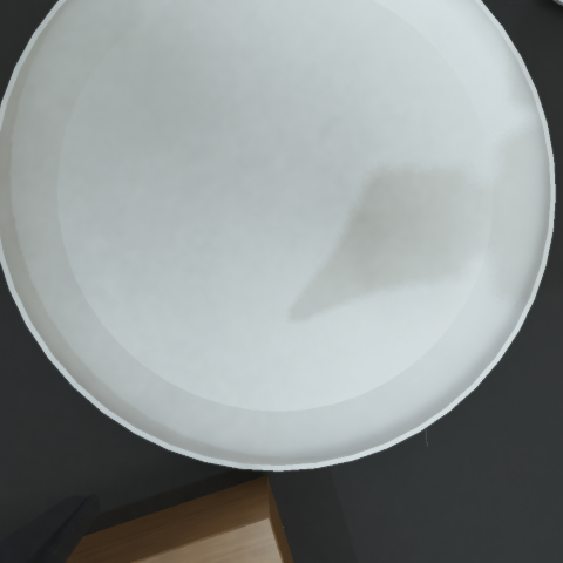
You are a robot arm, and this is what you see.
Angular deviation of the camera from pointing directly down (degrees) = 3
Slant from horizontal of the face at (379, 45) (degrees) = 0
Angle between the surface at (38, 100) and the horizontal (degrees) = 31
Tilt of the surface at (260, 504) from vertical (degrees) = 0
